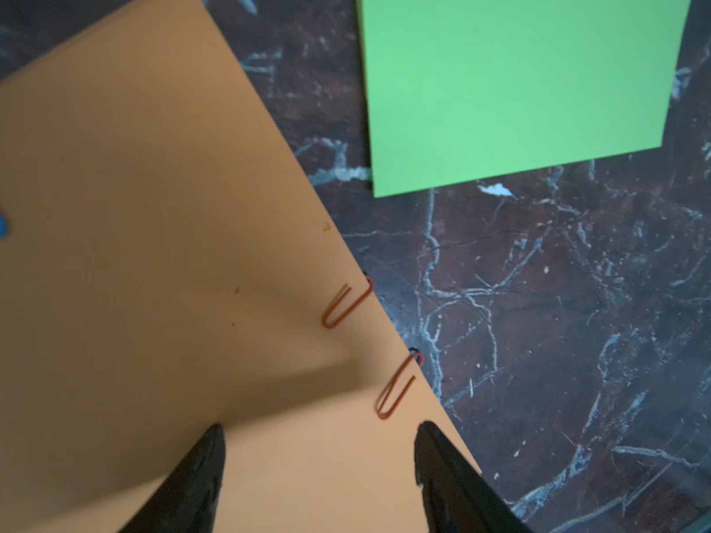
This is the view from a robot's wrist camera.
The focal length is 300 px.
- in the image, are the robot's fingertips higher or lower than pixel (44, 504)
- higher
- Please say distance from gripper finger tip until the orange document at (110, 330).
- around 67 mm
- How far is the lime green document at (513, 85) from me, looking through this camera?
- around 102 mm
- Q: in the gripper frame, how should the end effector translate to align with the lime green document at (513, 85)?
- 66 mm right; 93 mm up
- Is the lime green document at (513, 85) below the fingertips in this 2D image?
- no
